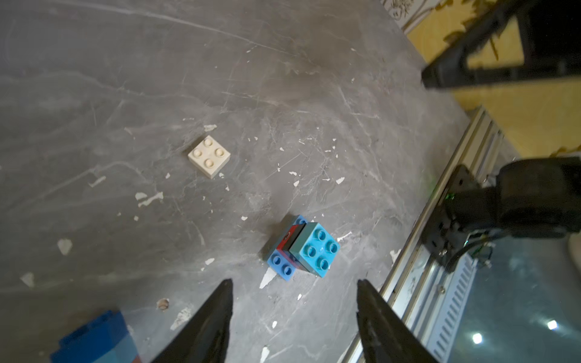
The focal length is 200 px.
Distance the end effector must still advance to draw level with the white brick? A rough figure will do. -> That'd be 0.14m.
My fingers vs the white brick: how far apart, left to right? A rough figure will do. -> 0.09m to the left.
